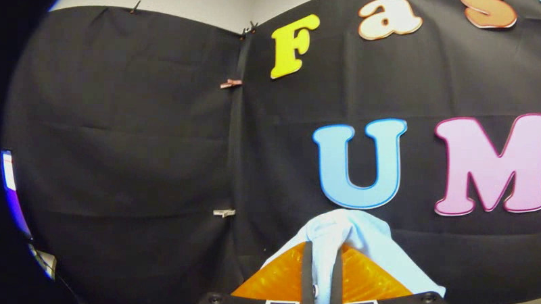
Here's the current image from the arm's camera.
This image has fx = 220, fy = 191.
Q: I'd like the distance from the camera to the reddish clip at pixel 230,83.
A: 1063 mm
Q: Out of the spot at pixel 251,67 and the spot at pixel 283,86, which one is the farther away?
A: the spot at pixel 251,67
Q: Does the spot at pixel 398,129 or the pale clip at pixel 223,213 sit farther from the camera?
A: the pale clip at pixel 223,213
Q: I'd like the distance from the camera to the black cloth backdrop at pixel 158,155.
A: 840 mm
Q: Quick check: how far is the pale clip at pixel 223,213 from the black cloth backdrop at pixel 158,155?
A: 423 mm
